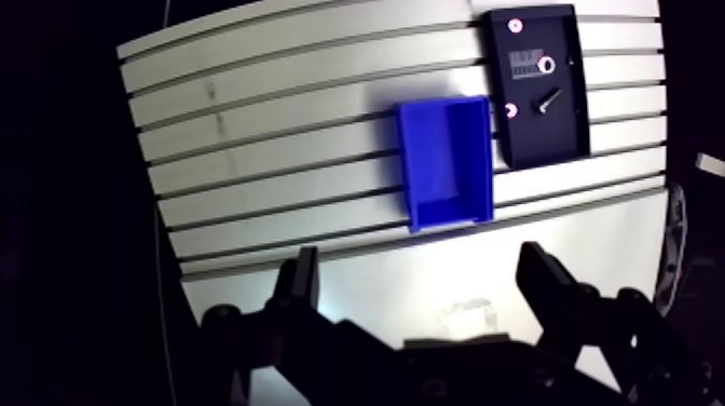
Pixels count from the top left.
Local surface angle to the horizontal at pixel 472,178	80 degrees
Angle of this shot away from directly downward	17 degrees
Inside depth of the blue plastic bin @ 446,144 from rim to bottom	3 inches
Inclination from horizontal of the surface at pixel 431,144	2 degrees
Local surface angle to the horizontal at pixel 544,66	4 degrees
